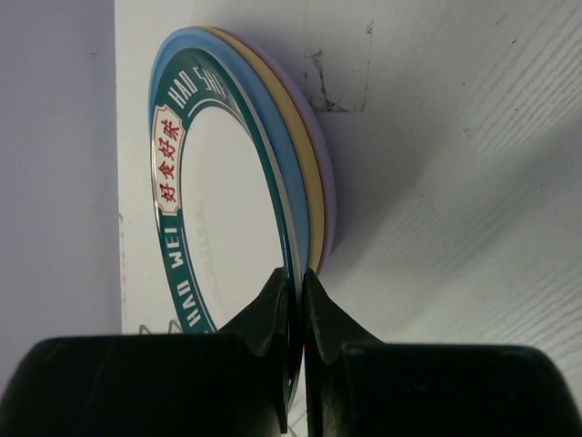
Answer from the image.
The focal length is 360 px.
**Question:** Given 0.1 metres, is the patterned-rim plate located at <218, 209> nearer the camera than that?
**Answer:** no

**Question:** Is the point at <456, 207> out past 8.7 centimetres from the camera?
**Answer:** yes

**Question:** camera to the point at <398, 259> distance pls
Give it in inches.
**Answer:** 8.1 inches

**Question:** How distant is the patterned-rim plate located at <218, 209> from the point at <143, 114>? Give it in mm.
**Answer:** 178 millimetres

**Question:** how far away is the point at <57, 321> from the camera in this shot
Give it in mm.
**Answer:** 666 millimetres

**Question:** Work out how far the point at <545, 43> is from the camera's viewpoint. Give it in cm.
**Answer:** 12.9 centimetres

